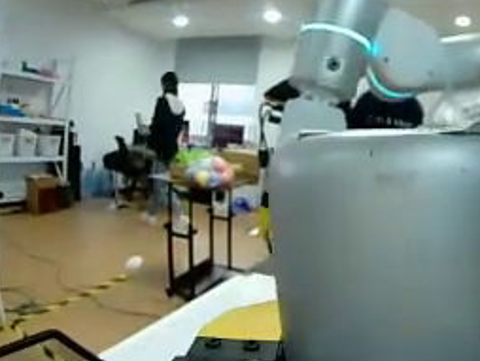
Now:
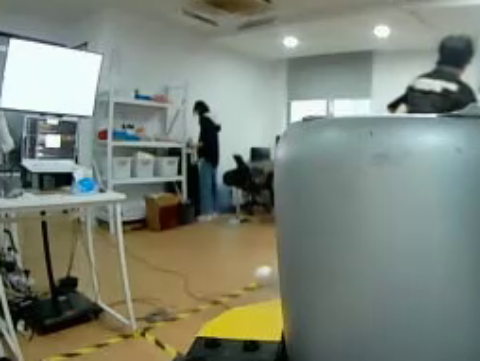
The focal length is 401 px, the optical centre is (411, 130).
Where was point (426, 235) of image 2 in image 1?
moved
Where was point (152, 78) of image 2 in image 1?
[41, 50]
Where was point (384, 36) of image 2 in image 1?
[273, 22]
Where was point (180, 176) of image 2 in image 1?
[61, 157]
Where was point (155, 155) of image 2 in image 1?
[38, 133]
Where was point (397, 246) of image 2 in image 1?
moved
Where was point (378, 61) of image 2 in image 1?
[266, 47]
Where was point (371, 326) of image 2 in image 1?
moved
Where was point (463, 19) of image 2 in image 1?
hidden
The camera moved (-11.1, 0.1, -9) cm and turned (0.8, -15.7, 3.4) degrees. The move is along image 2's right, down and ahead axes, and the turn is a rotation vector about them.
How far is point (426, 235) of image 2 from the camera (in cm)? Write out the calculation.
Match in image 1: it moved, so can't triangulate
Estimated depth ~ 6.5 cm
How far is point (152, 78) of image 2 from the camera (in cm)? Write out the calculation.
Match in image 1: (41, 50)
Lens distortion: too large to triangulate
Estimated depth ~ 418.1 cm
